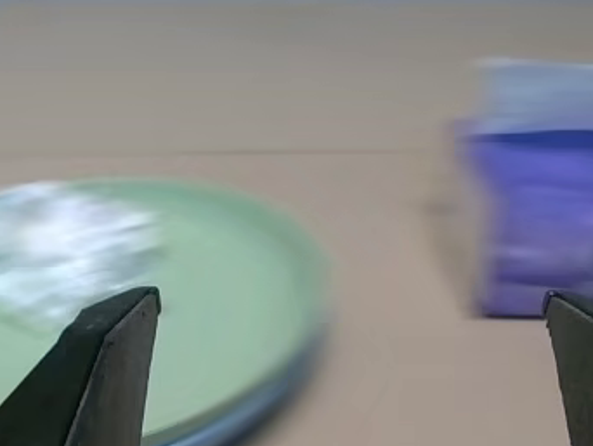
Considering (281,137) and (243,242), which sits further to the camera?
(281,137)

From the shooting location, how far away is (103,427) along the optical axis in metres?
0.091

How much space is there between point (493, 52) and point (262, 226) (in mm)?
499

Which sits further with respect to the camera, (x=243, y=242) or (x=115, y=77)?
(x=115, y=77)

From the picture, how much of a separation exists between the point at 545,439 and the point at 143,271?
167 millimetres

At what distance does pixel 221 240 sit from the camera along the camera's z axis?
0.292 m

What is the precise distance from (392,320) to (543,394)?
6.6 cm

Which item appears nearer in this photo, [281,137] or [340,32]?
[281,137]

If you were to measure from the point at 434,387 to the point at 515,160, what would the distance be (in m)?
0.098

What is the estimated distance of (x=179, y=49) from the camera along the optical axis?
27.94 inches

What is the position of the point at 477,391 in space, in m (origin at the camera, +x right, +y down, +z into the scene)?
(0.065, 0.060, 0.244)

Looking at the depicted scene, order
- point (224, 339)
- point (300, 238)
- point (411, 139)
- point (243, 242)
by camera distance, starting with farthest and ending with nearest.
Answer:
point (411, 139)
point (300, 238)
point (243, 242)
point (224, 339)

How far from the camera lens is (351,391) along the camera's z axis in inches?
9.55

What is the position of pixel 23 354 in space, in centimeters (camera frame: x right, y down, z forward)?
(-9.6, 4.7, 23.8)

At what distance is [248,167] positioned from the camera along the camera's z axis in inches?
16.75

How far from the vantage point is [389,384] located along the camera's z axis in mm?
247

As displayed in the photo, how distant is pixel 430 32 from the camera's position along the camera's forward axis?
0.789 metres

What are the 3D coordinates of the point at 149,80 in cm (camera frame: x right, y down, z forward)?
(-12.9, -12.5, 60.1)

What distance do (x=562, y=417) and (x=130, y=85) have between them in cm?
46.1

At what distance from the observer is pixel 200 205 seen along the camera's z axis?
0.309m

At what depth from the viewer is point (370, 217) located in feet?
1.201

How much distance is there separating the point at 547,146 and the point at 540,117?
0.014 m

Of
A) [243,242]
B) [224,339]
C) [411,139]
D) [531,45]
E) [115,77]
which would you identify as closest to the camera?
[224,339]
